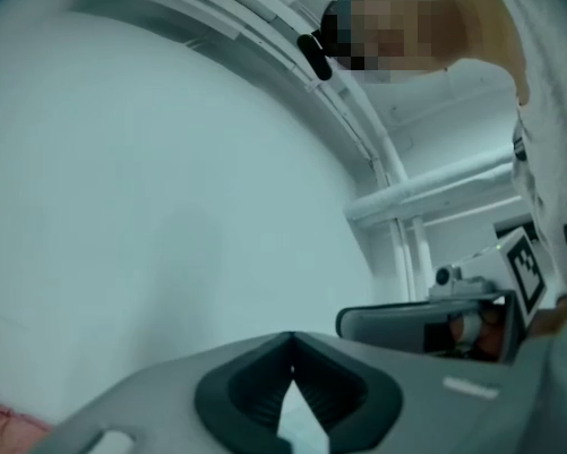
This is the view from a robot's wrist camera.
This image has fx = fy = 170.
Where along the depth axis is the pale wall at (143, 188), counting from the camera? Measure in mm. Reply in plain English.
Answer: The pale wall at (143, 188) appears at a camera distance of 457 mm.
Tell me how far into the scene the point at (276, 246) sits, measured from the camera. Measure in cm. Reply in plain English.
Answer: The distance between the lens and the point at (276, 246) is 75.9 cm.
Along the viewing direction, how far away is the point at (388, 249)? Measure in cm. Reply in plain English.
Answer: The z-distance from the camera to the point at (388, 249) is 146.5 cm.
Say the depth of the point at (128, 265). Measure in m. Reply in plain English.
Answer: Measured from the camera, the point at (128, 265) is 0.368 m away.
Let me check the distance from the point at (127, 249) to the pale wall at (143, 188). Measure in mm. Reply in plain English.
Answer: A string stretched from the point at (127, 249) to the pale wall at (143, 188) would measure 200 mm.
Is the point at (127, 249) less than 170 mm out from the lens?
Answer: Nope
